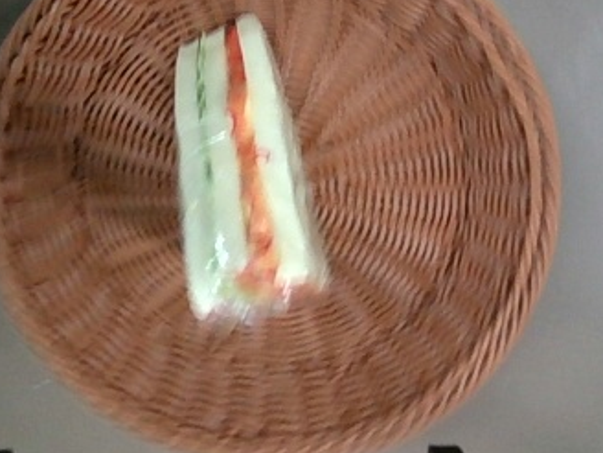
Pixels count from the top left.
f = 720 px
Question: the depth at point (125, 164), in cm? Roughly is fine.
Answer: 39

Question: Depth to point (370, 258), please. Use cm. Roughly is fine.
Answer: 40

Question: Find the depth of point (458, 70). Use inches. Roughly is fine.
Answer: 14

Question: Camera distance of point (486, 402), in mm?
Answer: 438

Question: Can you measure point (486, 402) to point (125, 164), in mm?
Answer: 256

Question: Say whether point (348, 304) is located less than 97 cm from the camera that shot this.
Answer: Yes.

